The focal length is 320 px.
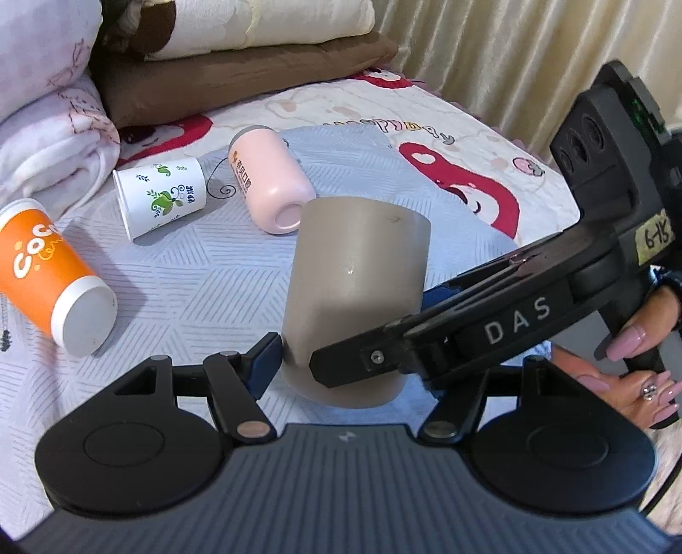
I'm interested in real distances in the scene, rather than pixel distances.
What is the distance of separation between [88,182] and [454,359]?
1.246ft

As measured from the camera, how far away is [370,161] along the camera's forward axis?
391 mm

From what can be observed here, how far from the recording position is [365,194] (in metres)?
0.343

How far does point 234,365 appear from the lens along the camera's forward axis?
0.101m

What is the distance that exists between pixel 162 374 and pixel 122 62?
1.664 feet

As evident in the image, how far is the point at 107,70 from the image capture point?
32.3 centimetres

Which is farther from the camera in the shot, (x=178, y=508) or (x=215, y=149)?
(x=215, y=149)

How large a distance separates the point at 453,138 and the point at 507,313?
1.847 ft

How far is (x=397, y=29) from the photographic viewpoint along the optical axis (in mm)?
945

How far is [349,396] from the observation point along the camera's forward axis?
0.128 meters

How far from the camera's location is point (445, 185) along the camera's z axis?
1.435ft

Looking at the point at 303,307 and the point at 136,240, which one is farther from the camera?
the point at 136,240

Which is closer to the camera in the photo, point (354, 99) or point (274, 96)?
point (274, 96)

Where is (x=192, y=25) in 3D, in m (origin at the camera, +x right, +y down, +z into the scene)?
(-0.207, -0.326, 0.305)

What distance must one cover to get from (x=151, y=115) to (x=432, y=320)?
474 mm

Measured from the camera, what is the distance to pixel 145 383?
7.9cm

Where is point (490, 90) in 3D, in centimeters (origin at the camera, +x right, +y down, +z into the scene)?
(45.1, -53.5, 80.1)
